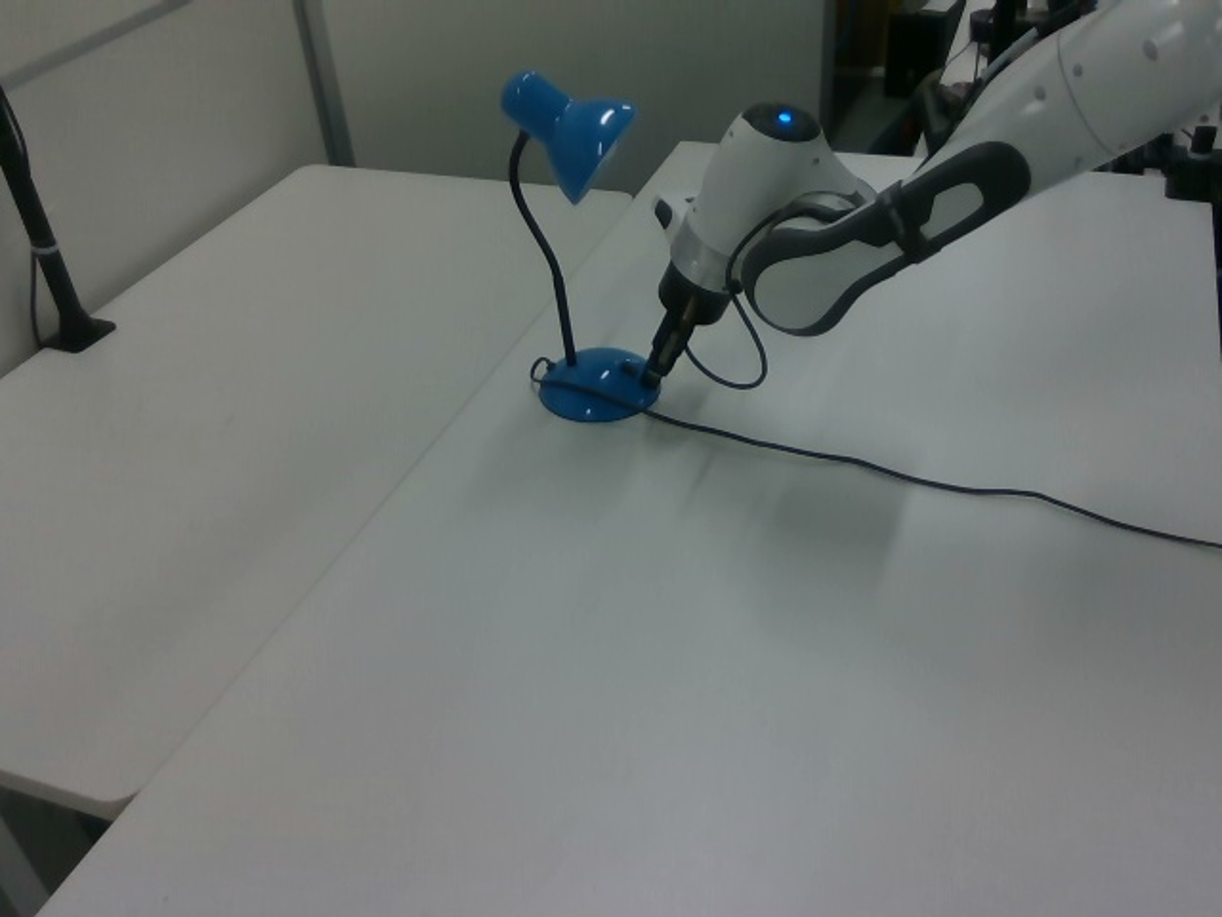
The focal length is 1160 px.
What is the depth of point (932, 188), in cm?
92.6
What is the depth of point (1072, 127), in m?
0.890
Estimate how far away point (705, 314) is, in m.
1.182
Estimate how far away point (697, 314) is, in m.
1.181
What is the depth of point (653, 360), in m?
1.207
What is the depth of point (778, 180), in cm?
104.8
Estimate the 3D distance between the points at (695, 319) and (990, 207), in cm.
34.6
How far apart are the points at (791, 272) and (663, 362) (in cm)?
23.9
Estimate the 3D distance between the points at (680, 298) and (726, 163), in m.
0.161
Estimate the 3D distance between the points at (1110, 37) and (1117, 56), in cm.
1.7
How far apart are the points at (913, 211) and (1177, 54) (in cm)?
21.2
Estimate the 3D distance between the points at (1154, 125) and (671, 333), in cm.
49.4
